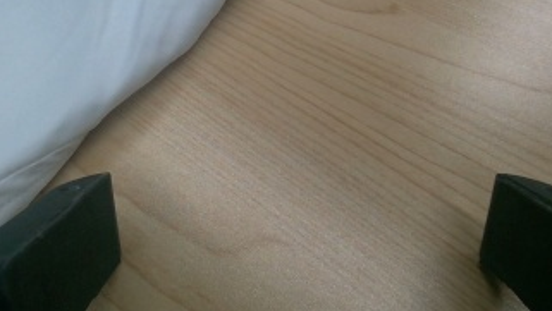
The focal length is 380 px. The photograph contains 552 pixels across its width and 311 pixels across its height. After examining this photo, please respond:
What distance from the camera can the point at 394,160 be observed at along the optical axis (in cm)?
10.9

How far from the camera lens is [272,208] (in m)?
0.10

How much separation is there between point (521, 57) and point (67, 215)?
144mm

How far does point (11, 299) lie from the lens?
0.165ft

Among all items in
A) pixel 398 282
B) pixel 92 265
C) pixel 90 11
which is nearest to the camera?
pixel 92 265

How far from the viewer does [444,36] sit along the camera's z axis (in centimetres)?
13.3

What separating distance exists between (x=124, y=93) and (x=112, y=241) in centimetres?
4.6

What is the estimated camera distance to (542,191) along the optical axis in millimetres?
72

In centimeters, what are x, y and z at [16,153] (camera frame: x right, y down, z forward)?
(-6.4, 0.0, 9.1)

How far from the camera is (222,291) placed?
3.56 inches

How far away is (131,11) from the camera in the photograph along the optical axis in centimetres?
11.4

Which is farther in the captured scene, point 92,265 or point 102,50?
point 102,50

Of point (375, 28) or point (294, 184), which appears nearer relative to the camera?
point (294, 184)

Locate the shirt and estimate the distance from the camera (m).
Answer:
[16,66], 0.106 m

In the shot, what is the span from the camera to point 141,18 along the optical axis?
11.2 centimetres

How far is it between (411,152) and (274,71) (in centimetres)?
5.0

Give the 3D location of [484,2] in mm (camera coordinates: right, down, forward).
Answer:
(78, -57, 142)

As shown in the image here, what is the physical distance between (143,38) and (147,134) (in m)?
0.03
